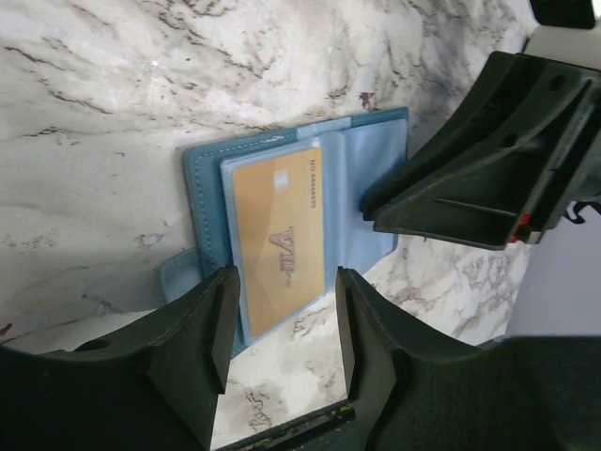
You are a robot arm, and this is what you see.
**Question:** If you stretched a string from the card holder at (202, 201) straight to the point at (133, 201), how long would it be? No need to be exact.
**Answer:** I get 1 in.

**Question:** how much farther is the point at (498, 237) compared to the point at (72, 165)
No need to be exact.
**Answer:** About 4 in further away.

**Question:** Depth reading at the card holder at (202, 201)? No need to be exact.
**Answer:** The card holder at (202, 201) sits about 6 in away.

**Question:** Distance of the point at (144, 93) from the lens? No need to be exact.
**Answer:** 5 in from the camera.

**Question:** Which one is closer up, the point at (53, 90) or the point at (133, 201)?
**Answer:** The nearer one is the point at (53, 90).

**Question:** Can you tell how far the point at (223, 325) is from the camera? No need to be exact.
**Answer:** Depth: 5 in.

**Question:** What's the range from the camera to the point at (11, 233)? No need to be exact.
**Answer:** Close to 4 in.

